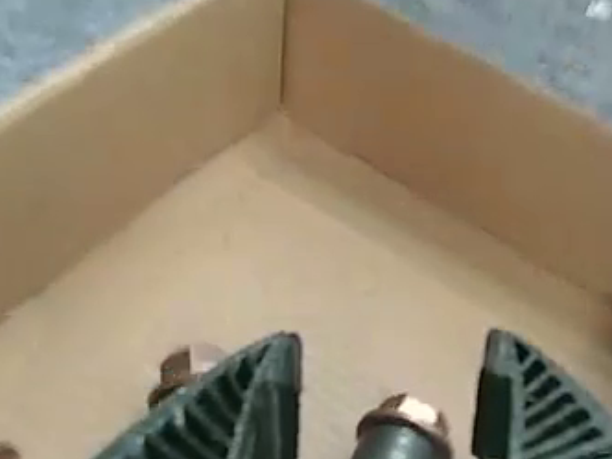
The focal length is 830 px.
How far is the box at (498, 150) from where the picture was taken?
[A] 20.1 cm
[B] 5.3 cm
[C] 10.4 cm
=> A
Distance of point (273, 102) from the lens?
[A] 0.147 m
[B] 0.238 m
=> B
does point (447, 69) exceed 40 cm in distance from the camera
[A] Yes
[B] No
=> B
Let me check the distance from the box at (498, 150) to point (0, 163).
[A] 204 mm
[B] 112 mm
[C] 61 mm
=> B
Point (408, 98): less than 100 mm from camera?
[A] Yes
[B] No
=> B
